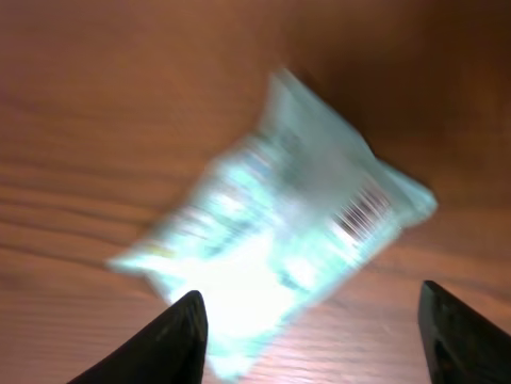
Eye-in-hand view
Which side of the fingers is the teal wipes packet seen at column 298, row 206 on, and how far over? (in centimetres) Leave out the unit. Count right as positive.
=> -0.3
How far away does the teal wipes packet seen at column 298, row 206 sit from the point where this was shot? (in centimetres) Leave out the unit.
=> 16.7
